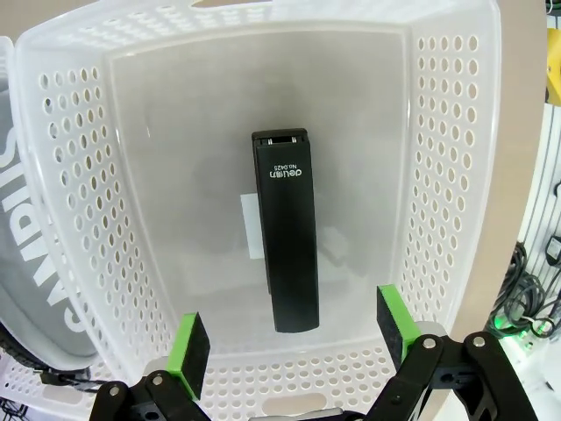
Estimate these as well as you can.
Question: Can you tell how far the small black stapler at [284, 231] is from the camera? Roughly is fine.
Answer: 18 cm

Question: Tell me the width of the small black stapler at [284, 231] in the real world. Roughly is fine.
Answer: 3 cm

